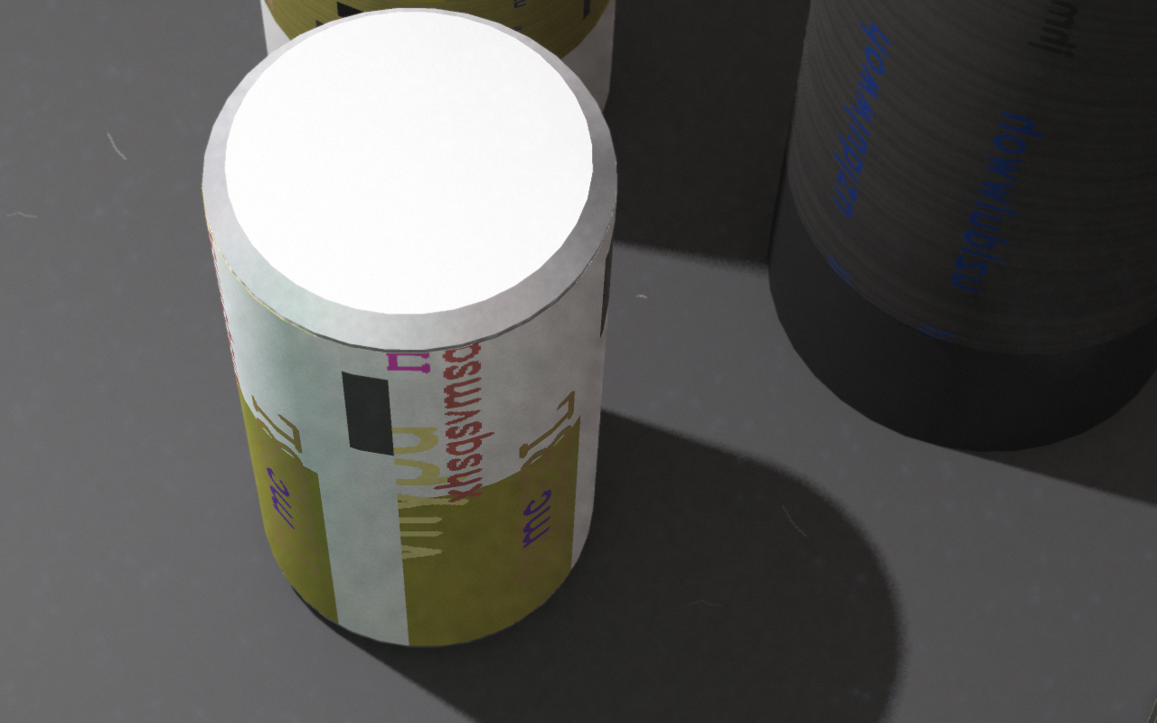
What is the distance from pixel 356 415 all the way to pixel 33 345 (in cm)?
13.9

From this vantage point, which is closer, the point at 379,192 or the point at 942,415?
the point at 379,192

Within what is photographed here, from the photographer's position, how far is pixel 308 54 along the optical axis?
0.394m

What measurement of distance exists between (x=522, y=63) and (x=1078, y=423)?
0.536 ft

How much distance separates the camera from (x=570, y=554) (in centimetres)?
47.1

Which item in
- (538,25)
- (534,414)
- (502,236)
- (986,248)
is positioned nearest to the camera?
(502,236)

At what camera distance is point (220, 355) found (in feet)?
1.658

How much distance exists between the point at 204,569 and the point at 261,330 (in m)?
0.110

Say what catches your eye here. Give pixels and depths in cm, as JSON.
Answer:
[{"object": "can", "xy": [417, 315], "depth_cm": 37.0}]

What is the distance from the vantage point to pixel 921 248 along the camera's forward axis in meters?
0.445

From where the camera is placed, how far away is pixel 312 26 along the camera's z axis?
0.484 meters

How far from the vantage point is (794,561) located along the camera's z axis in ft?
1.593

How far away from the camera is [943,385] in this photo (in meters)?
0.479

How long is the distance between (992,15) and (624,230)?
15.2 centimetres

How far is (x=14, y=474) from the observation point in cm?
49.0

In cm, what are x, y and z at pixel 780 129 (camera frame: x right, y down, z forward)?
(4.5, -5.1, 53.9)

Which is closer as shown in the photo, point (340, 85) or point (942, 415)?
point (340, 85)

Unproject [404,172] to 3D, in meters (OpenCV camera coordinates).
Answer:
(-0.027, -0.030, 0.383)
